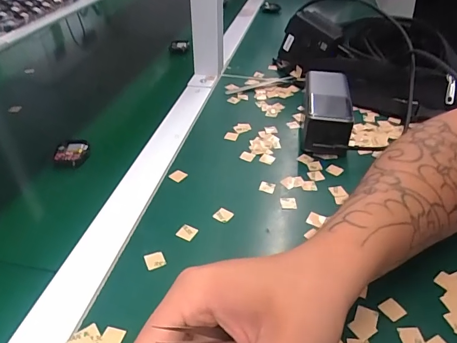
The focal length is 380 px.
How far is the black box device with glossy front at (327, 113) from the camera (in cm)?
46.9
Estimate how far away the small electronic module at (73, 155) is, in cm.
43.7
